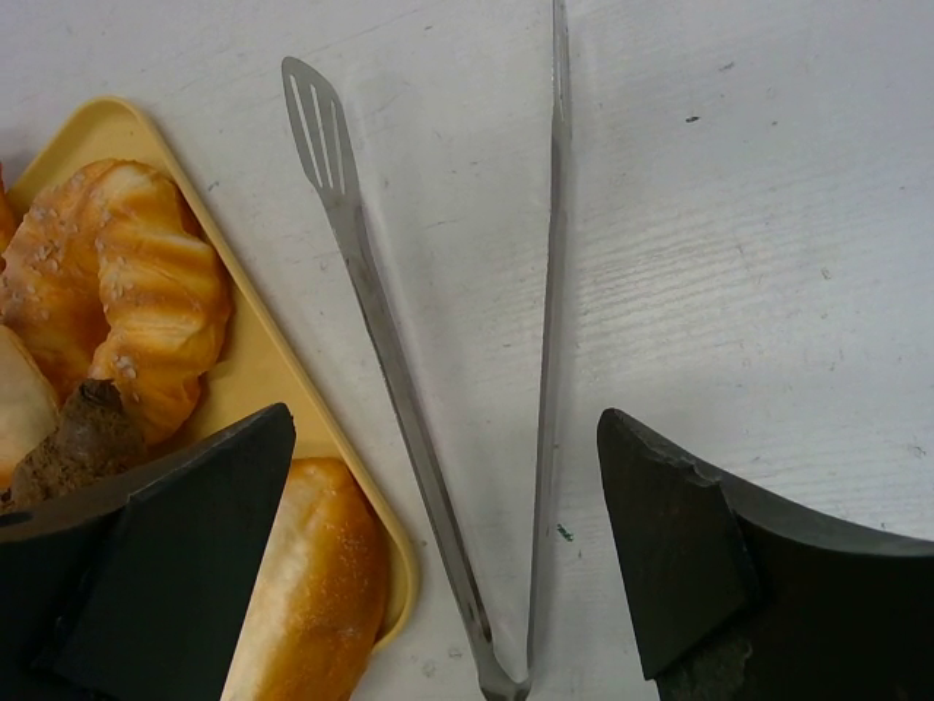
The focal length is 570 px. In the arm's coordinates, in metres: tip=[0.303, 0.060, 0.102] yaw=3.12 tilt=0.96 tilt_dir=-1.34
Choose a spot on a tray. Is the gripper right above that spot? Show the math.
Tray: at (108, 127)
Where the gripper would land: (526, 406)
Offset right in the picture ≈ -0.223 m
Offset up in the picture ≈ 0.142 m
Picture right, in the arm's axes = (cos(yaw), sin(yaw)) = (cos(3.12), sin(3.12)) = (-1.000, 0.022)
Picture up, in the arm's axes = (-sin(yaw), cos(yaw)) = (-0.022, -1.000)
Move = offset right × picture right + offset up × picture up = -0.223 × (-1.000, 0.022) + 0.142 × (-0.022, -1.000) = (0.220, -0.147) m
Target = tip + move = (0.303, 0.060) + (0.220, -0.147) = (0.523, -0.087) m
Distance to move = √(0.220² + (-0.147)²) = 0.265 m
Lined up (within 0.02 m)? 0.265 ≥ 0.02, so no
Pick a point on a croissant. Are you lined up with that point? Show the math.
Croissant: at (114, 292)
Where the gripper would land: (526, 406)
Offset right in the picture ≈ -0.171 m
Offset up in the picture ≈ 0.047 m
Picture right, in the arm's axes = (cos(yaw), sin(yaw)) = (cos(3.12), sin(3.12)) = (-1.000, 0.022)
Picture up, in the arm's axes = (-sin(yaw), cos(yaw)) = (-0.022, -1.000)
Move = offset right × picture right + offset up × picture up = -0.171 × (-1.000, 0.022) + 0.047 × (-0.022, -1.000) = (0.170, -0.051) m
Target = tip + move = (0.303, 0.060) + (0.170, -0.051) = (0.473, 0.009) m
Distance to move = √(0.170² + (-0.051)²) = 0.177 m
Lined up (within 0.02 m)? 0.177 ≥ 0.02, so no
